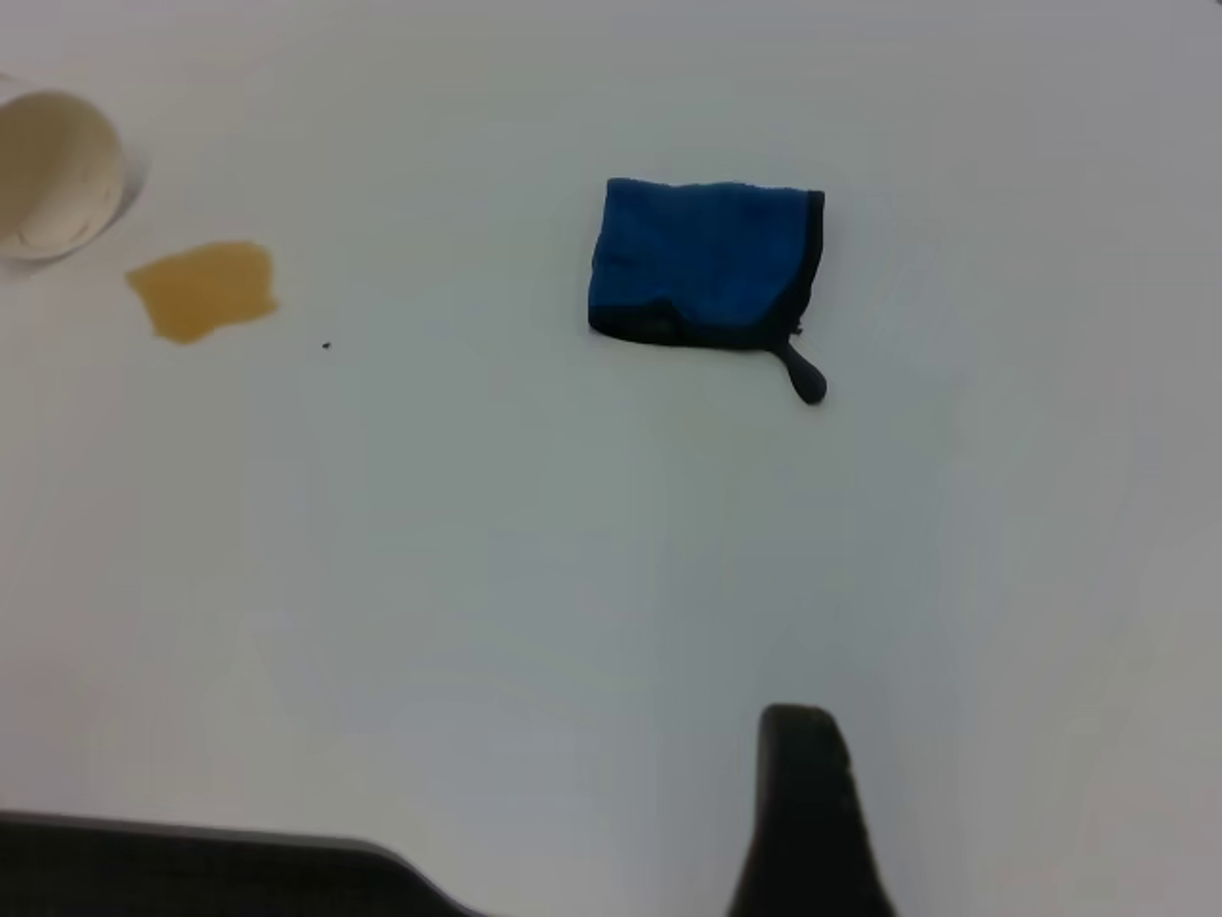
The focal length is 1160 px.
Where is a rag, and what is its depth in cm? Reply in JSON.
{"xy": [703, 262], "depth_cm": 60.9}
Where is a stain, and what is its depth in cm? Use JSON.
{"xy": [203, 291], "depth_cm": 61.4}
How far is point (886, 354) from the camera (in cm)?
59.0
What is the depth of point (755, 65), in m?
0.705
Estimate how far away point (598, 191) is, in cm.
65.1
